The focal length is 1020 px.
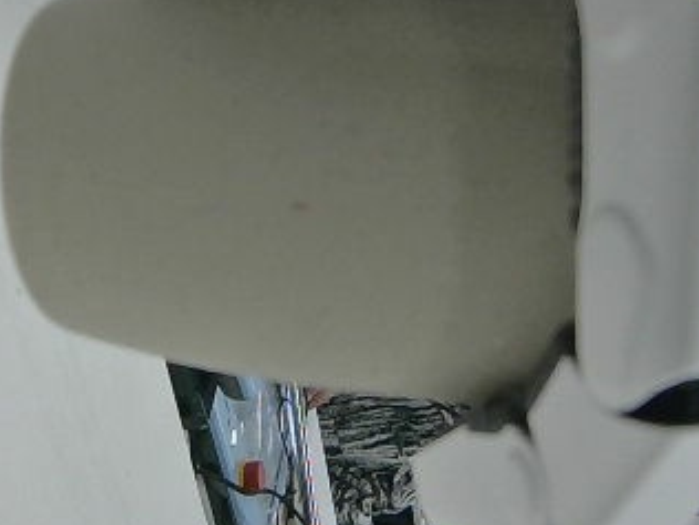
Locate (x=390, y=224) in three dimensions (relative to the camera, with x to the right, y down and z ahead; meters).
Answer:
(0.004, -0.004, 0.110)

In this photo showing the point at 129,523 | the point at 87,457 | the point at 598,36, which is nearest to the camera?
the point at 598,36

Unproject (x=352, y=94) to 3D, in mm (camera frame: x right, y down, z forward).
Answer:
(0, -18, 111)

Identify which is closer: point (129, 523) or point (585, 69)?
point (585, 69)

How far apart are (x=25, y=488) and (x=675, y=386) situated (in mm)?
443

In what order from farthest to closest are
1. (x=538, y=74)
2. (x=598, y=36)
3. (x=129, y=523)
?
(x=129, y=523) > (x=538, y=74) > (x=598, y=36)

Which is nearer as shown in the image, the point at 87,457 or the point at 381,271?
the point at 381,271

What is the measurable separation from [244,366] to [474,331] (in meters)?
0.033

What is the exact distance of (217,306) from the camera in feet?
0.403

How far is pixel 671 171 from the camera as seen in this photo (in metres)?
0.080

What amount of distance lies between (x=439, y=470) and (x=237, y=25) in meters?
0.058

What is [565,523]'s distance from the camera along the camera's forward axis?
0.104 m

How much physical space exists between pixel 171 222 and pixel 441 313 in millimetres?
34

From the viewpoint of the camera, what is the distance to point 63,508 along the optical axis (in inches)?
20.44

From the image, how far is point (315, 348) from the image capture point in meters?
0.121

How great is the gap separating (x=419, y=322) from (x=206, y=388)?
73.7 cm

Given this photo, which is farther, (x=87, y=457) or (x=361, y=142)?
(x=87, y=457)

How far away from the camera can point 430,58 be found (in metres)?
0.109

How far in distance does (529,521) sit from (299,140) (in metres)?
0.047

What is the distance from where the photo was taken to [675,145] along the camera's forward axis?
79 millimetres

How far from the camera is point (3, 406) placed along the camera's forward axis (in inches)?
18.20

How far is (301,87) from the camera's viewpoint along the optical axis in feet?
0.373

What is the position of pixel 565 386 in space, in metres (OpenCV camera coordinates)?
(0.020, 0.011, 0.098)
